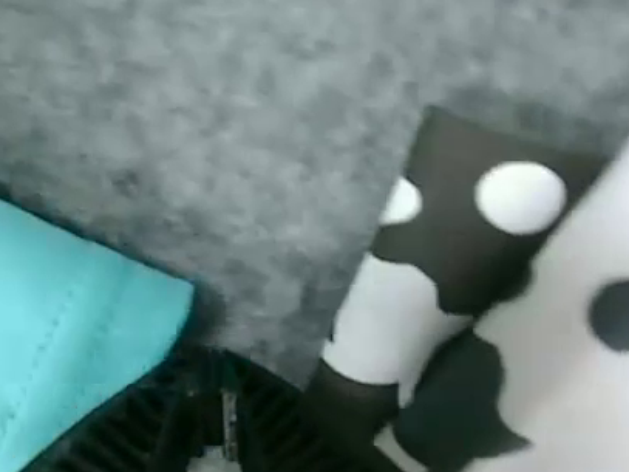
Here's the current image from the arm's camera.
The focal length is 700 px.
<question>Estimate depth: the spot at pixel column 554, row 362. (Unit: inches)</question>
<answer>4.4 inches</answer>
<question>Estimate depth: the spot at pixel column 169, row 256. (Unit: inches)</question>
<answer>5.0 inches</answer>
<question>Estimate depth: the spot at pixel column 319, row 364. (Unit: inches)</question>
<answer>4.9 inches</answer>
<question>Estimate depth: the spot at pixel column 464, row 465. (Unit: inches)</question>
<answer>4.5 inches</answer>
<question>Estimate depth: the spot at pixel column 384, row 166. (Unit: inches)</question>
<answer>4.6 inches</answer>
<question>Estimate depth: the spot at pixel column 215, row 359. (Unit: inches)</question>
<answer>5.2 inches</answer>
